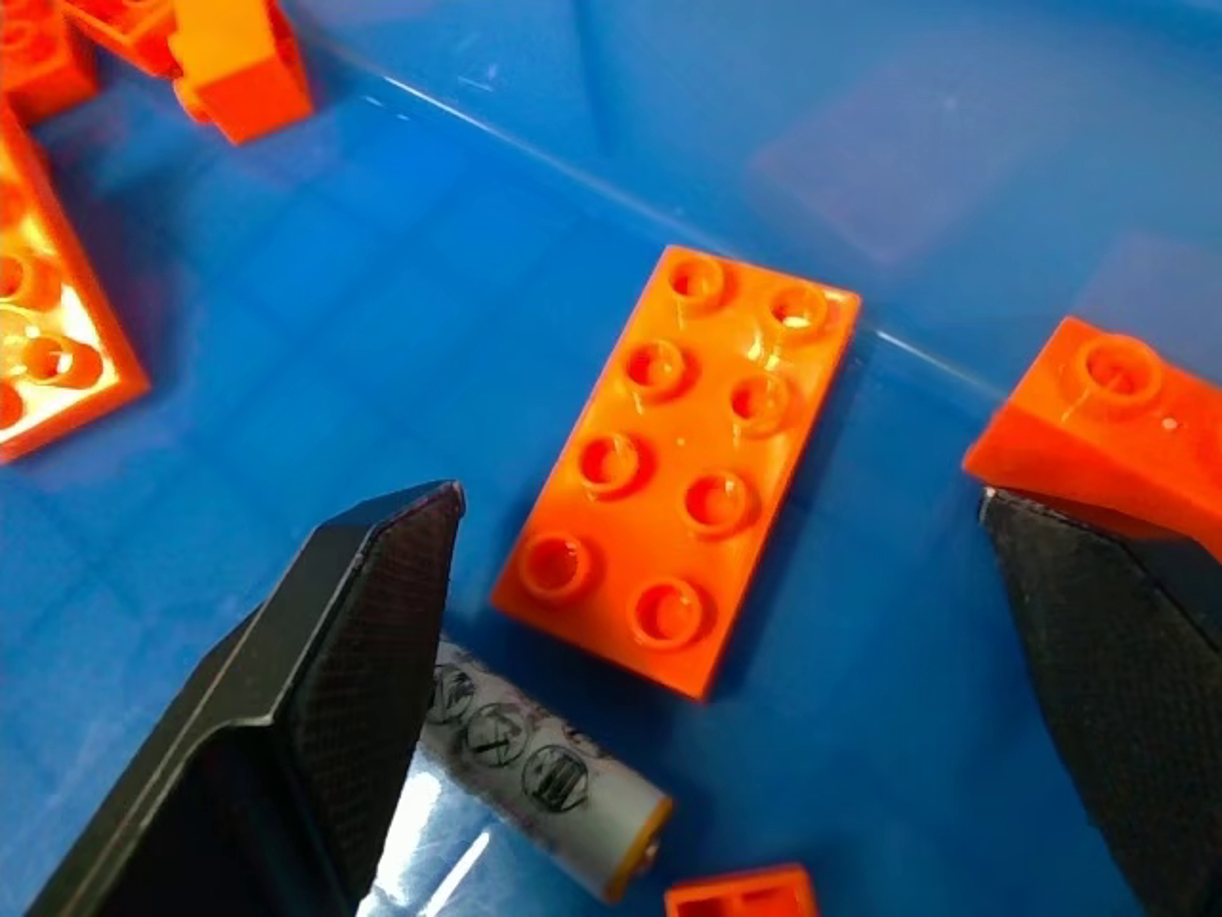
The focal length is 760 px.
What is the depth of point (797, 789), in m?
0.096
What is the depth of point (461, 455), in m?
0.123
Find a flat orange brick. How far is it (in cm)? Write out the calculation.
Position in the image: (686, 470)
Edges: (595, 653), (753, 266)
Size in pixels = sqrt((753 - 595)^2 + (653 - 266)^2) = 418 px
Physical size ≈ 6.1 cm
Distance from the camera = focal length * physical size / size in pixels = 760 * 6.1 / 418 = 11.1 cm
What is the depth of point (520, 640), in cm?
10.7
